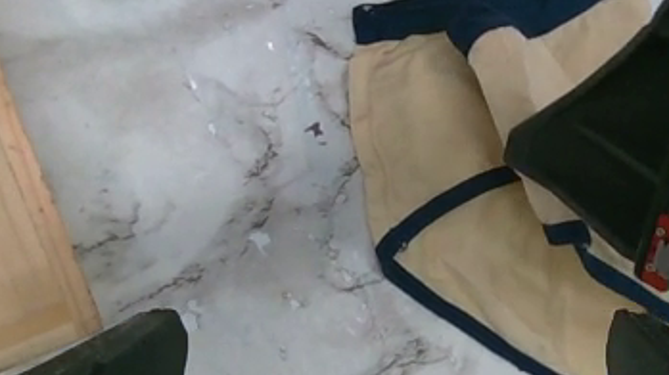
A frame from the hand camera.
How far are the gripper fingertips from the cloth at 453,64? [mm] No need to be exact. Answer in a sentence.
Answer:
Distance is 187 millimetres.
